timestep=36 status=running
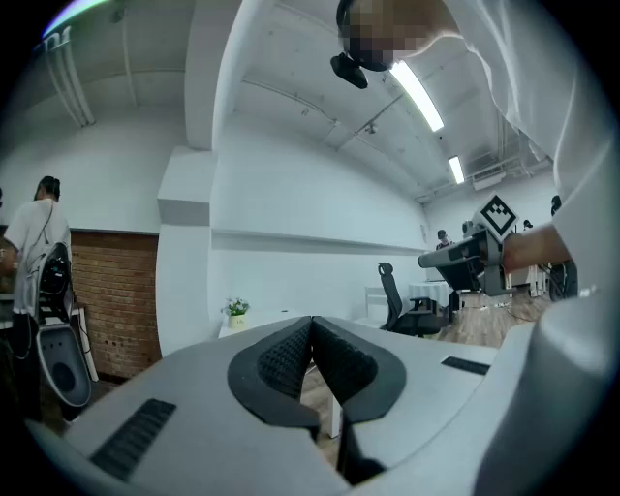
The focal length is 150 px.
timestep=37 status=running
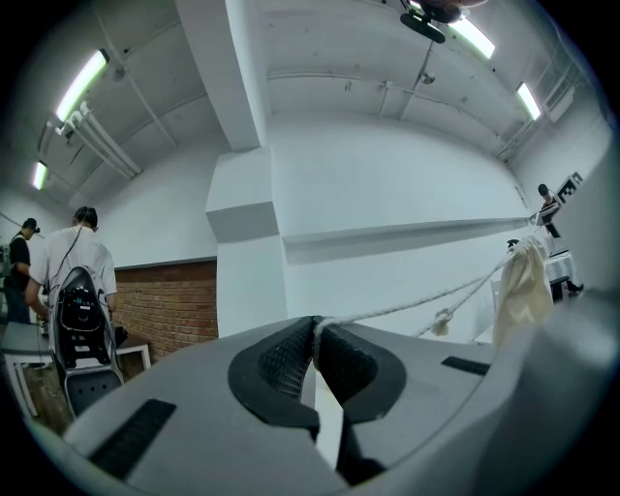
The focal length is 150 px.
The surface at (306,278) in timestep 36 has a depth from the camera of 1.6 metres.
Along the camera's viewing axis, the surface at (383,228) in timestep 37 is 1.0 metres out.
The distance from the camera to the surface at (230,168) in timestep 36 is 1.3 metres.
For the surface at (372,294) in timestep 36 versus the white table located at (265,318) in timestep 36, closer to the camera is the white table located at (265,318) in timestep 36.
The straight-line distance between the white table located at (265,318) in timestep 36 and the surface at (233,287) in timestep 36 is 0.4 metres.
